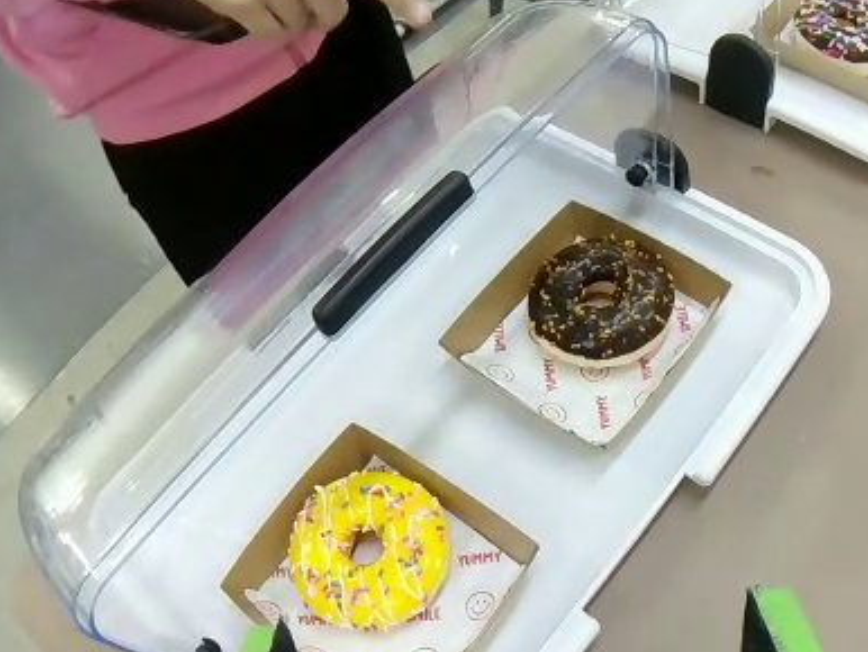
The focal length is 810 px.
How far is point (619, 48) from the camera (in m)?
0.414
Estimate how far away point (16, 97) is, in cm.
239.4
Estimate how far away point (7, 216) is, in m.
2.079
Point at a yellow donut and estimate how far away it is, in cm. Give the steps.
Pixel: (381, 594)
Opposite edges: (368, 473), (368, 628)
Size in the image = 628 - 473 = 155 px
Real size: about 9.0 cm
Depth = focal length * real size / size in the image = 810 * 9.0 / 155 = 47.0 cm
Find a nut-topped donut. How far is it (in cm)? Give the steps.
Pixel: (601, 295)
Opposite edges: (529, 301), (673, 301)
Size in the image = 673 - 529 = 144 px
Real size: about 9.1 cm
Depth = focal length * real size / size in the image = 810 * 9.1 / 144 = 51.2 cm
